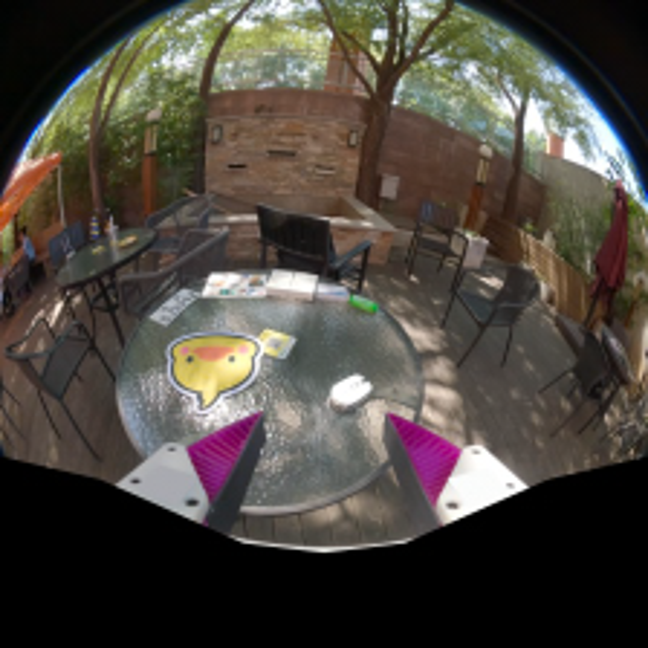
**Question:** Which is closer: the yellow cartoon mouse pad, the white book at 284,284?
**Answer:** The yellow cartoon mouse pad.

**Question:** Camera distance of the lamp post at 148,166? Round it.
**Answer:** Estimated at 223 cm.

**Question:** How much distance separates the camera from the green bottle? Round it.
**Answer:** It's roughly 78 cm from the lens.

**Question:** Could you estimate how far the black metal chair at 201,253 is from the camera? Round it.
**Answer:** Roughly 94 cm from the viewpoint.

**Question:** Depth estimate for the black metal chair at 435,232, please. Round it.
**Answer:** Approximately 395 cm.

